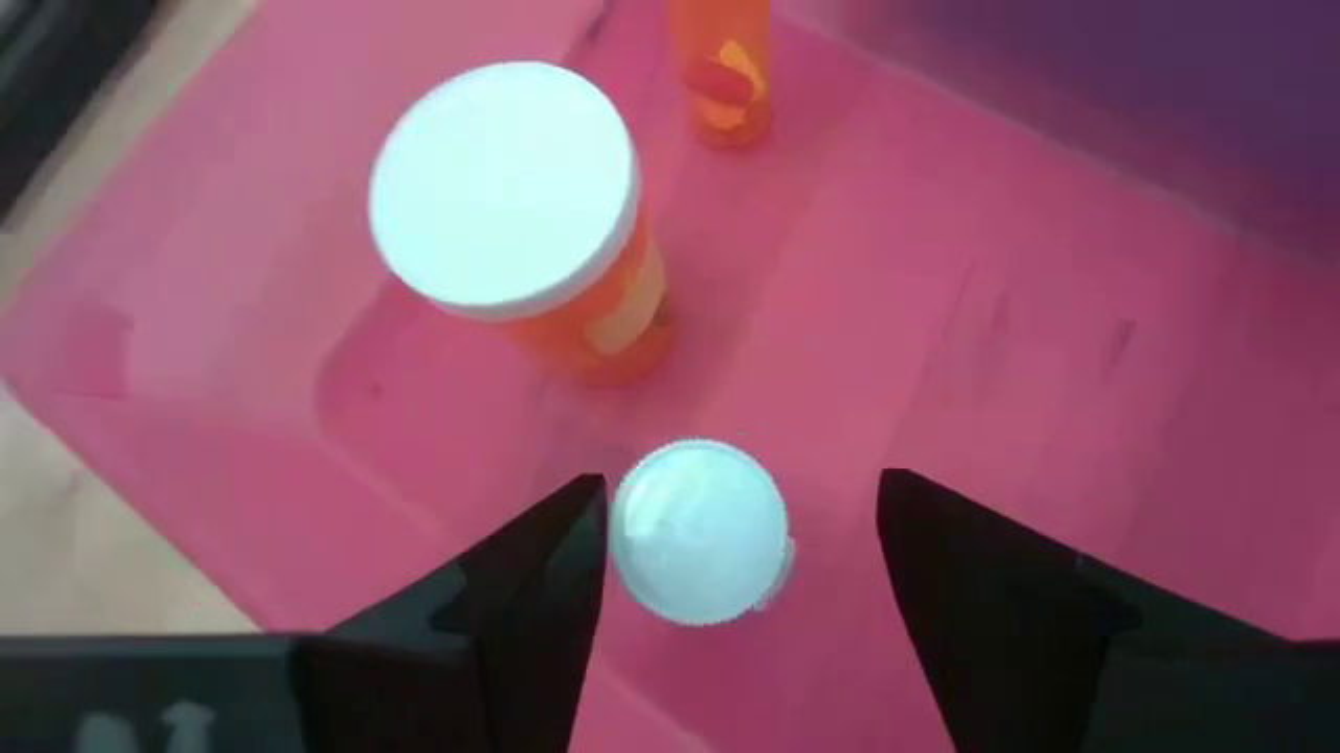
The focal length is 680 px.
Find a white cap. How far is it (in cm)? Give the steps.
Position in the image: (505, 174)
Endpoints: (381, 253), (627, 131)
Size in the image = sqrt((627 - 381)**2 + (253 - 131)**2) = 275 px
Real size ~ 4.5 cm
Depth = focal length * real size / size in the image = 680 * 4.5 / 275 = 11.1 cm
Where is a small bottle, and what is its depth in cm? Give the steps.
Position in the image: (727, 49)
Endpoints: (680, 73), (768, 72)
Size in the image = sqrt((768 - 680)**2 + (73 - 72)**2) = 88 px
Real size ~ 2.1 cm
Depth = focal length * real size / size in the image = 680 * 2.1 / 88 = 16.2 cm
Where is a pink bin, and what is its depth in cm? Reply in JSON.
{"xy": [993, 312], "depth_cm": 16.4}
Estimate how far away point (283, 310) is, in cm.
18.7
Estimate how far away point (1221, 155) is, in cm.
14.7
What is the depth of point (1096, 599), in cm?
6.3
